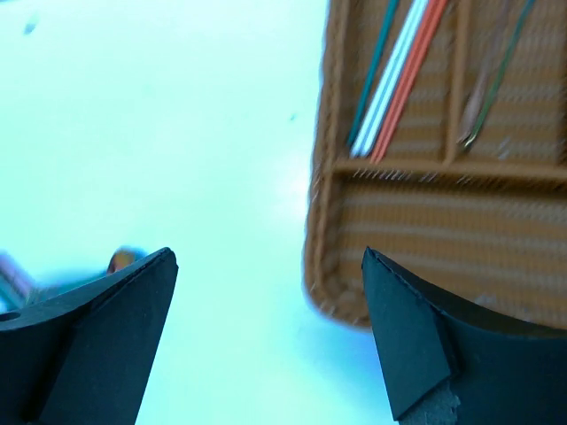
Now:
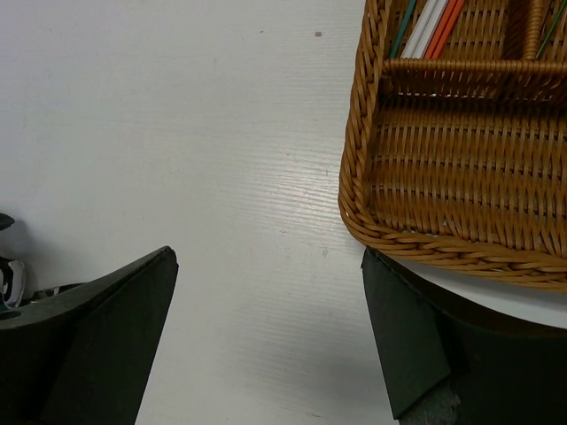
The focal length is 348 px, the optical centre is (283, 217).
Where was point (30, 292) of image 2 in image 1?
hidden
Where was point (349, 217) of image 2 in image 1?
[310, 292]
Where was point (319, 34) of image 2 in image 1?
[294, 118]
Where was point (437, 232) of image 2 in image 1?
hidden
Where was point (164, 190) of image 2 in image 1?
hidden
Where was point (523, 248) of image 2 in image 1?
hidden
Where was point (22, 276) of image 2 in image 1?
hidden
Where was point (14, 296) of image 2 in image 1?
hidden
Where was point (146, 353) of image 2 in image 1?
on the gripper
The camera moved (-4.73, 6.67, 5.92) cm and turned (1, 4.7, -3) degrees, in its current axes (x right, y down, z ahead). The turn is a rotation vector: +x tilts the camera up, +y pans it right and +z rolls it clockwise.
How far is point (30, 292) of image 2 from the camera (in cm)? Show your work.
Match in image 1: hidden, so can't triangulate
Depth ≈ 36.4 cm
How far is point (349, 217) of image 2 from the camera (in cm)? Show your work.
Match in image 1: (310, 292)
Lens distortion: small
Without the rotation = (310, 292) rotated by (-1, -4.7, 3) degrees = (277, 299)
Disparity in y = 299 - 217 = 82 px
Pixels from centre = 299 - 217 = 82 px
Depth = (focal length * move down - pixels from centre * move ahead) / disparity = (348 * 6.67 - 82 * 5.92) / 82 = (2321.16 - 485.44) / 82 = 1835.72 / 82 = 22.4 cm
